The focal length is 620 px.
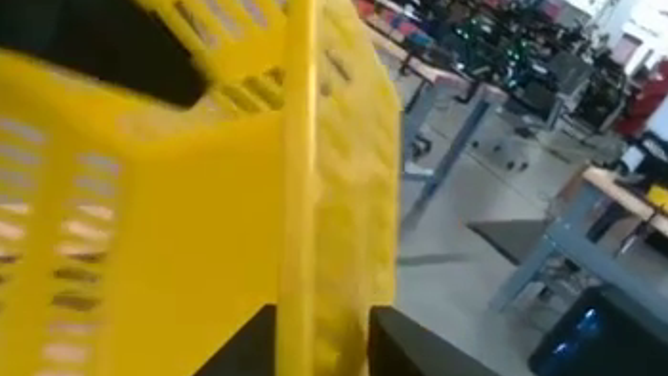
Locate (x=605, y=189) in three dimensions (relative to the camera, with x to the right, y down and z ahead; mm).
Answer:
(1548, 23, 3700)

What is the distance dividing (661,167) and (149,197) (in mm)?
4386

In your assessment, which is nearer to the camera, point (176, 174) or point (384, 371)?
point (384, 371)

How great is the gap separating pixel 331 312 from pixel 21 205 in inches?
4.69

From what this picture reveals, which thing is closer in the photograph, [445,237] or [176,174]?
[176,174]

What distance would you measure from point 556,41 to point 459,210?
1819 millimetres

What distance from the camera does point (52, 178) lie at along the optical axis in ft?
0.596

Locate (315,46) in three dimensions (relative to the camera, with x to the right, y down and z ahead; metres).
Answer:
(-0.003, -0.023, 0.105)

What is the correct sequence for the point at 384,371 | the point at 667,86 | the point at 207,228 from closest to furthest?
1. the point at 384,371
2. the point at 207,228
3. the point at 667,86

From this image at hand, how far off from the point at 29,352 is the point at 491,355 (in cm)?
313.0

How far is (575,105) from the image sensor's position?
5.583 meters

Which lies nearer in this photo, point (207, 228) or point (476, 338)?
point (207, 228)

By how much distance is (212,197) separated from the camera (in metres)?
0.190

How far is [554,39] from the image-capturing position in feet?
17.985

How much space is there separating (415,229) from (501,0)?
8.051 feet

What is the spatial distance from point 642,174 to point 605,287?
111.4 centimetres

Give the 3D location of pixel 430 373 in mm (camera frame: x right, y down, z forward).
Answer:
(13, 25, 81)

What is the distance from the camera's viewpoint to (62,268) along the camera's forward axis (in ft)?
0.592

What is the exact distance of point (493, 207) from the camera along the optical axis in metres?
5.138

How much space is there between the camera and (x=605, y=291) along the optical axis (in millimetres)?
3184

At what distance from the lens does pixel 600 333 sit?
9.947 feet

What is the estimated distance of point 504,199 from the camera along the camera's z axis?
531.3 centimetres

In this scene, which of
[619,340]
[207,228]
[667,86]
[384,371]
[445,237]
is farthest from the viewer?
[667,86]
